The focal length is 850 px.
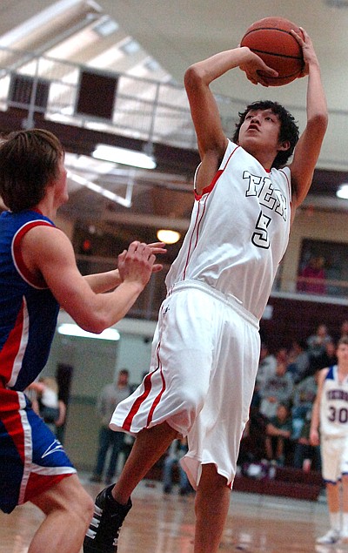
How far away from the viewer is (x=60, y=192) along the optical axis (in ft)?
9.16

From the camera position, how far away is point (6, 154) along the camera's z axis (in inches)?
106

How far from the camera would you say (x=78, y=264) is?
18.0m

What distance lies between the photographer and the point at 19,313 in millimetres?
2600

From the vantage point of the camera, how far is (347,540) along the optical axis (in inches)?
314

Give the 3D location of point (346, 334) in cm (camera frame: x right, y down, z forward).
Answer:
(332, 112, 1627)

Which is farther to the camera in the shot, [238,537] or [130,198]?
[130,198]

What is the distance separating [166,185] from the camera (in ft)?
57.6

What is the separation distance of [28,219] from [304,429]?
40.8 ft

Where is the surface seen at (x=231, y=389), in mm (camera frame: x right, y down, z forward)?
(237, 464, 3473)

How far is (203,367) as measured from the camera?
3312mm

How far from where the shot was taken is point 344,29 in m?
16.8

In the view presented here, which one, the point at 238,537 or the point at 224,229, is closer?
the point at 224,229

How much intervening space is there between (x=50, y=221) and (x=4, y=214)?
6.4 inches

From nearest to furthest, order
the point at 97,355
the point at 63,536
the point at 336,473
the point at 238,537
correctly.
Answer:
the point at 63,536 < the point at 238,537 < the point at 336,473 < the point at 97,355

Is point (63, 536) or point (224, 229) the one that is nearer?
point (63, 536)

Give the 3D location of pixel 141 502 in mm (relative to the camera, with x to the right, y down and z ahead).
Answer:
(-402, 2790, 10438)

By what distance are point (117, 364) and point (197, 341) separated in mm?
13823

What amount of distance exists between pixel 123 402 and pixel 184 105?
56.3 feet

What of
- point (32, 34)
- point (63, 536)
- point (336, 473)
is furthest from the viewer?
point (32, 34)

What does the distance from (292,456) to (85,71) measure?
321 inches

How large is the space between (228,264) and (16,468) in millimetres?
1329

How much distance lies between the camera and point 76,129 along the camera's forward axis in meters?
15.8
